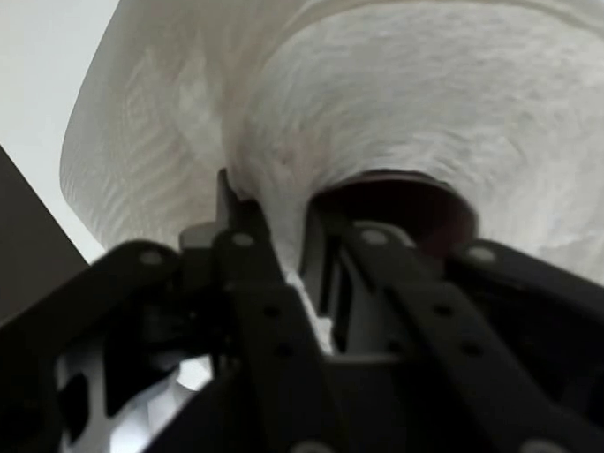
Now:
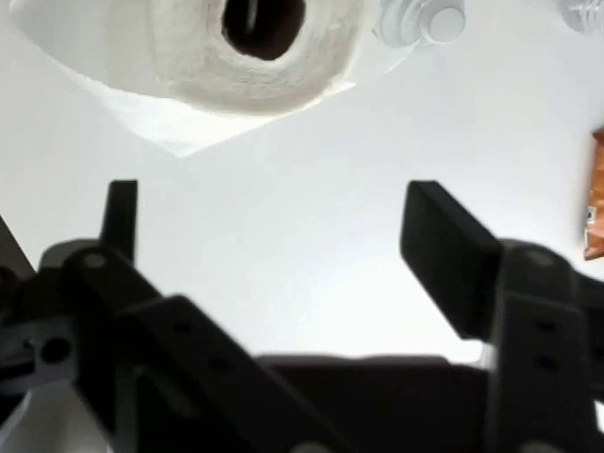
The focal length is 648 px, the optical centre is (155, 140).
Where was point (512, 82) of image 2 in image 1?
hidden
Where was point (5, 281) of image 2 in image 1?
on the gripper
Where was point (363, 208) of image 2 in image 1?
hidden
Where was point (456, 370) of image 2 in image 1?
on the gripper
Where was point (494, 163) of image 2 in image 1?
hidden
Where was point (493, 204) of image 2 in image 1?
hidden
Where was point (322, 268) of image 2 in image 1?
hidden
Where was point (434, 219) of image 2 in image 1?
on the gripper
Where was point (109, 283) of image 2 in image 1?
on the gripper
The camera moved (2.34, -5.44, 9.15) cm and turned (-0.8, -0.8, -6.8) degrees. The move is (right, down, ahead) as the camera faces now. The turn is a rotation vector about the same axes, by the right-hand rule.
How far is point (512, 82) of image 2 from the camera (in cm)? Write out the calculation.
Same point in image 1: hidden, so can't triangulate
Estimated depth ≈ 66.5 cm
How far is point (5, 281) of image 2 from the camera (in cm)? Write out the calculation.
Same point in image 1: it moves with the camera, so can't triangulate
Estimated depth ≈ 11.3 cm
